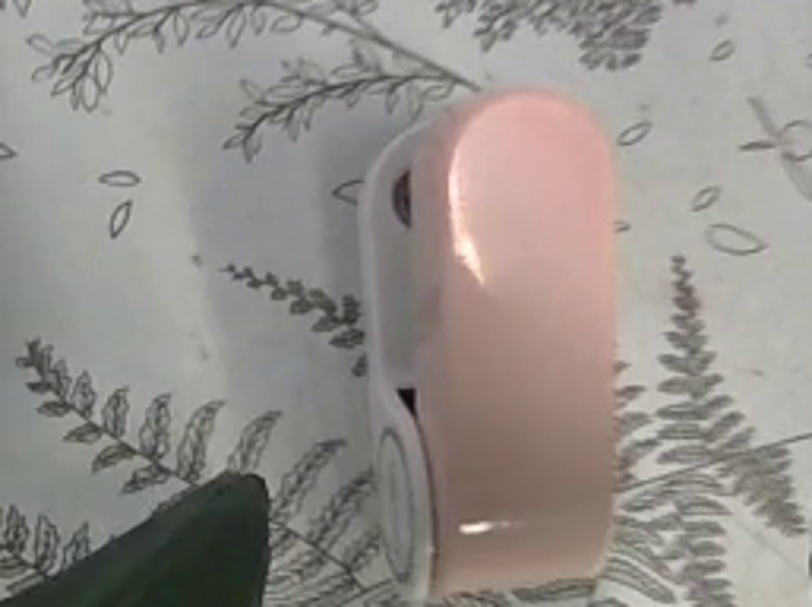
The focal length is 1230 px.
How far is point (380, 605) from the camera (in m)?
0.177
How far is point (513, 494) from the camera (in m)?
0.150
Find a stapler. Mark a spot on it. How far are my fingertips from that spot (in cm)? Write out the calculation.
Where the fingertips would meet: at (532, 502), depth: about 14.9 cm
Stapler: at (488, 207), depth: about 14.3 cm
Ahead = object depth - fingertip depth = 14.3 - 14.9 = -0.6 cm
Right of the fingertips: about -0.5 cm
Down from the fingertips: about -3.5 cm
Total distance = sqrt(ahead^2 + right^2 + down^2) = sqrt((-0.6)^2 + (-0.5)^2 + (-3.5)^2) = 3.6 cm
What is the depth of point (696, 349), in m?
0.194
